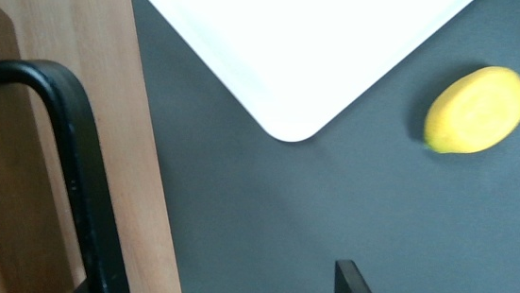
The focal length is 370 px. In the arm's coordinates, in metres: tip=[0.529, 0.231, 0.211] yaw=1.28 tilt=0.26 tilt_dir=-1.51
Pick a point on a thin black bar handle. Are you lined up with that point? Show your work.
Thin black bar handle: at (63, 94)
Spot straight below the gripper: (293, 145)
Error right in the picture ≈ -0.031 m
Error up in the picture ≈ 0.077 m
Picture right, in the arm's axes = (cos(yaw), sin(yaw)) = (cos(1.28), sin(1.28)) = (0.287, 0.958)
Picture up, in the arm's axes = (-sin(yaw), cos(yaw)) = (-0.958, 0.287)
Move = error right × picture right + error up × picture up = -0.031 × (0.287, 0.958) + 0.077 × (-0.958, 0.287) = (-0.083, -0.008) m
Goal = tip + move = (0.529, 0.231) + (-0.083, -0.008) = (0.446, 0.223) m
Length of the move = √((-0.083)² + (-0.008)²) = 0.083 m
Lined up (within 0.02 m)? 0.083 ≥ 0.02, so no
